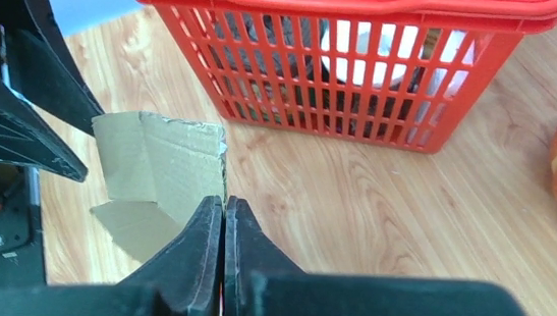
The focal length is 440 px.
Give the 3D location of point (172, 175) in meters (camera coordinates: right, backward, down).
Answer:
(-0.054, -0.216, 0.009)

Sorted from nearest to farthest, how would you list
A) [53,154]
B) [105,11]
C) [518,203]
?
[53,154] → [518,203] → [105,11]

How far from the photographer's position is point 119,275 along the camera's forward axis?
1.519ft

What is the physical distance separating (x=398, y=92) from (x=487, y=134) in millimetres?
168

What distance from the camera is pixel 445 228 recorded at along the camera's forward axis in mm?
462

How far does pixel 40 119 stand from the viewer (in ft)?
0.73

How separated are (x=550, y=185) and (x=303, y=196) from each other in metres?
0.25

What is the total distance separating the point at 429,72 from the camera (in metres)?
0.37

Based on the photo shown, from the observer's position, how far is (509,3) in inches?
11.13

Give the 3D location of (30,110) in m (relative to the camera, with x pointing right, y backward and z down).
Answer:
(-0.132, -0.216, -0.025)

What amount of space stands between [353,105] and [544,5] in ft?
0.65

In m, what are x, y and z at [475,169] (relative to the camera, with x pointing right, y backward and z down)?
(0.207, -0.493, 0.012)

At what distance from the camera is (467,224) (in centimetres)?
46.3

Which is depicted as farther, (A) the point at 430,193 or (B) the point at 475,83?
(A) the point at 430,193

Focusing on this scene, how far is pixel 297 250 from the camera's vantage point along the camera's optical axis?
46.3 cm

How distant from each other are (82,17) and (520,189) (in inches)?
27.13

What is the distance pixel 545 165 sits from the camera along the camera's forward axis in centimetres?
48.9

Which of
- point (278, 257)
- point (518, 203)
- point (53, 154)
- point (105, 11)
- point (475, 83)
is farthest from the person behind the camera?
point (105, 11)

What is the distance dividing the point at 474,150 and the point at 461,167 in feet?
0.09

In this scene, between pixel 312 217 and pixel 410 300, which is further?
pixel 312 217

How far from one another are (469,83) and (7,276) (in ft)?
1.69

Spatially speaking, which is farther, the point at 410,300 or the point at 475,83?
the point at 475,83

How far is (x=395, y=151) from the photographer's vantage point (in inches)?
20.16
